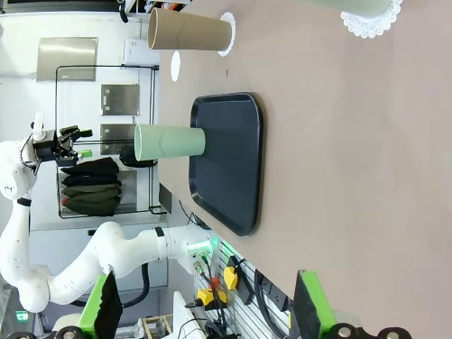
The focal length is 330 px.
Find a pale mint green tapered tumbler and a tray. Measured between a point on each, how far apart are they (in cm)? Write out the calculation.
Pale mint green tapered tumbler: at (155, 141), depth: about 71.4 cm
Tray: at (226, 174), depth: about 67.7 cm
Difference across the image: about 17.0 cm
Depth difference = 71.4 - 67.7 = 3.7 cm
Total distance = sqrt(difference across the image^2 + depth difference^2) = sqrt(17.0^2 + 3.7^2) = 17.4 cm
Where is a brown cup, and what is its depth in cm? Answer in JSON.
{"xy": [173, 30], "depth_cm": 56.2}
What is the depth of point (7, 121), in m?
3.795
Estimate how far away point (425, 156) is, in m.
0.256
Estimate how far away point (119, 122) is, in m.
4.295
